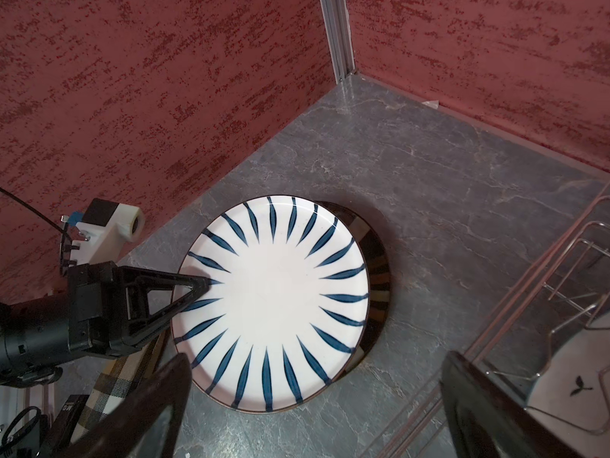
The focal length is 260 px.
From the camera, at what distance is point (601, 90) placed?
269mm

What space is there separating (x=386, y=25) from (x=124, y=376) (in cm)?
62.9

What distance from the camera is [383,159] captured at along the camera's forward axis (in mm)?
410

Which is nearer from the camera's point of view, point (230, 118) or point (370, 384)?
point (370, 384)

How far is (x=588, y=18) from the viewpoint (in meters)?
0.242

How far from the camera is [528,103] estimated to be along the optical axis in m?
0.337

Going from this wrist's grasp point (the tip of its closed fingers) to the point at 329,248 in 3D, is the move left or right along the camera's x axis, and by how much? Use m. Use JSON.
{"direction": "right", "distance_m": 0.027}

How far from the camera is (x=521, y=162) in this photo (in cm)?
33.6

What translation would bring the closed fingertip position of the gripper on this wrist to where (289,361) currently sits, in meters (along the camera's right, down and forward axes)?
(-0.016, 0.074, 0.162)

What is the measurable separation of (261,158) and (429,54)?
334 millimetres

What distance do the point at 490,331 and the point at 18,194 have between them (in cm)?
64.4

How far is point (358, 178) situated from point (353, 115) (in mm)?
146

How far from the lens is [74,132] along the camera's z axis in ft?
1.266

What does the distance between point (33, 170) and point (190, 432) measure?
0.409m

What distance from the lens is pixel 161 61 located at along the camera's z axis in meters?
0.398

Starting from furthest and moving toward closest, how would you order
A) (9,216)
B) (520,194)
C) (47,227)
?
(47,227)
(9,216)
(520,194)

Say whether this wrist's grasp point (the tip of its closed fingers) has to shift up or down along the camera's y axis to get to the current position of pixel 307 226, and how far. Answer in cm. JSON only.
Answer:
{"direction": "up", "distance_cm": 5.1}

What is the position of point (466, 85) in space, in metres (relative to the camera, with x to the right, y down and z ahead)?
(0.255, -0.212, 0.392)

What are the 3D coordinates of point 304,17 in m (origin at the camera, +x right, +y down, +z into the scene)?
(-0.001, -0.380, 0.483)

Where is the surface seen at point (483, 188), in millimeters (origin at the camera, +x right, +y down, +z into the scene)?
(239, -51, 335)

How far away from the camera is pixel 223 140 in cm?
52.8

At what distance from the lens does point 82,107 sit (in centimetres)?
37.5

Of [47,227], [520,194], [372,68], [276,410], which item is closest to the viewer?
[276,410]

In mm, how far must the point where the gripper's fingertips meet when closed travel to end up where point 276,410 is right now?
174

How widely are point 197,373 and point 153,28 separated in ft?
1.422

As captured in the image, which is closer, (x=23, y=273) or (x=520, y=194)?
(x=520, y=194)

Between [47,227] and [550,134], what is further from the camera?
[47,227]
